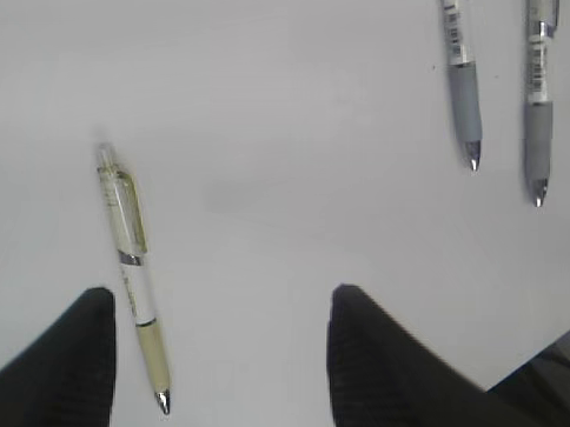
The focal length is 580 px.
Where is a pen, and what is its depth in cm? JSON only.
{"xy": [119, 189], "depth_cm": 28.8}
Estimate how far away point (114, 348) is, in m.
0.117
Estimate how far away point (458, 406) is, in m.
0.076
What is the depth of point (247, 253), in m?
0.305
